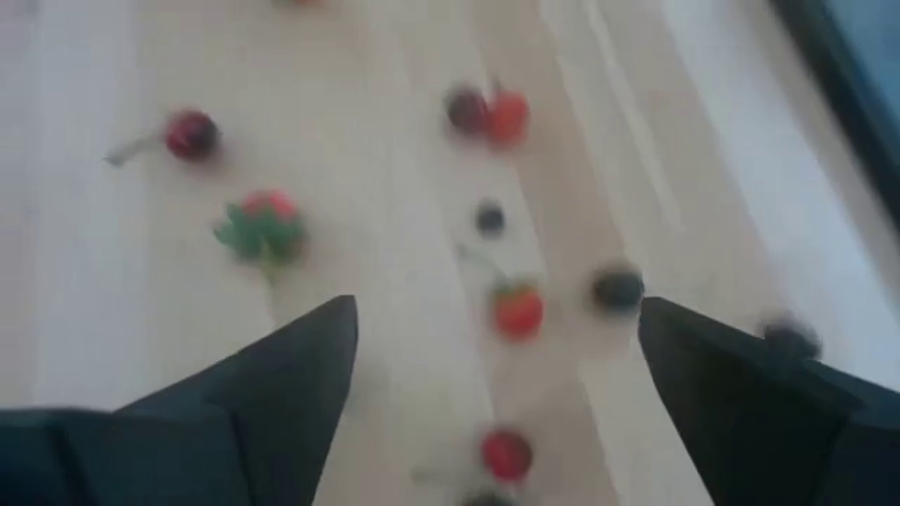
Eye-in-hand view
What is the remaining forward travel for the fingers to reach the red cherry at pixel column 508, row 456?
The red cherry at pixel column 508, row 456 is 5.6 cm ahead.
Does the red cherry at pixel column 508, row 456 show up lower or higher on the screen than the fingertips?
In the picture, the red cherry at pixel column 508, row 456 appears lower than the fingertips.
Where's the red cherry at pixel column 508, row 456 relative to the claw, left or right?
For the red cherry at pixel column 508, row 456, it's right.
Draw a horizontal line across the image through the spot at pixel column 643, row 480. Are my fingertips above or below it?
In the image, the fingertips are above the spot at pixel column 643, row 480.
